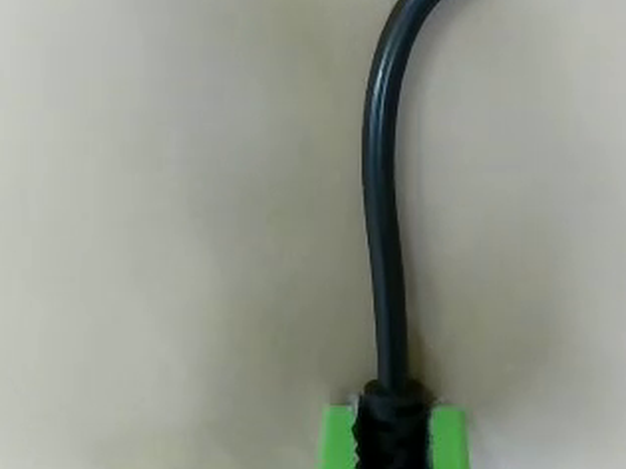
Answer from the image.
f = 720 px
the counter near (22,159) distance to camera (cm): 14
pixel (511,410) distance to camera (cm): 16
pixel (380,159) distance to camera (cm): 14
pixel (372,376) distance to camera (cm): 16
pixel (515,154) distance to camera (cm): 14
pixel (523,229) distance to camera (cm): 15
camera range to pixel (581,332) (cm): 15
